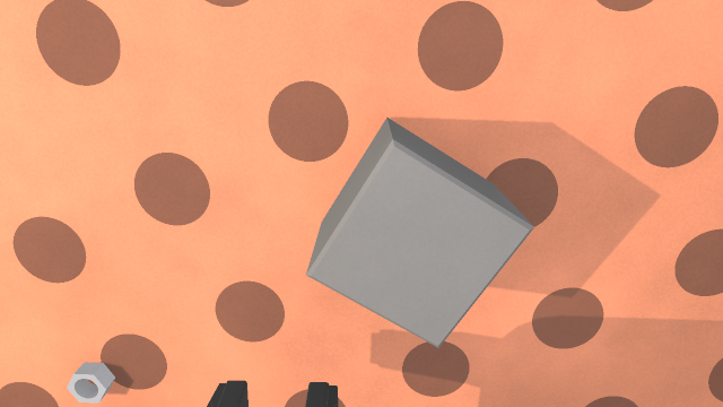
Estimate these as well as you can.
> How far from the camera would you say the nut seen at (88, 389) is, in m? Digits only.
0.172
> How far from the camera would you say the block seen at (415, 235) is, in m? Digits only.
0.109
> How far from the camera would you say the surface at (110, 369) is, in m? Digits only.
0.172
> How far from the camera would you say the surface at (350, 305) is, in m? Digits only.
0.161
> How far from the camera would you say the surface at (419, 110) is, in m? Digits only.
0.139
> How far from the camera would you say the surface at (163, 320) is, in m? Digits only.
0.165
